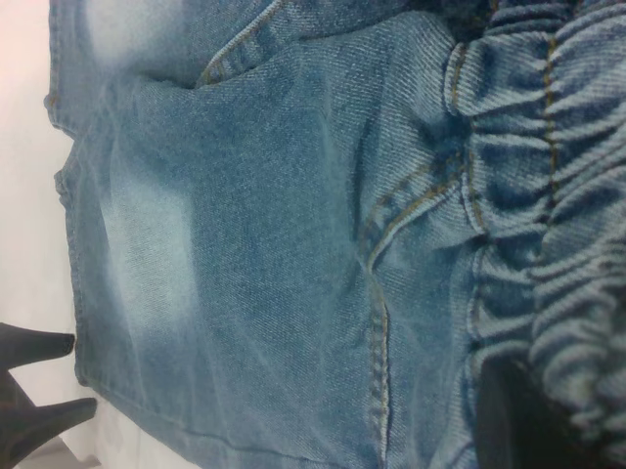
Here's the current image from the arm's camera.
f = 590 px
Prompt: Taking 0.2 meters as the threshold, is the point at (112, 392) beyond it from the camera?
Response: yes

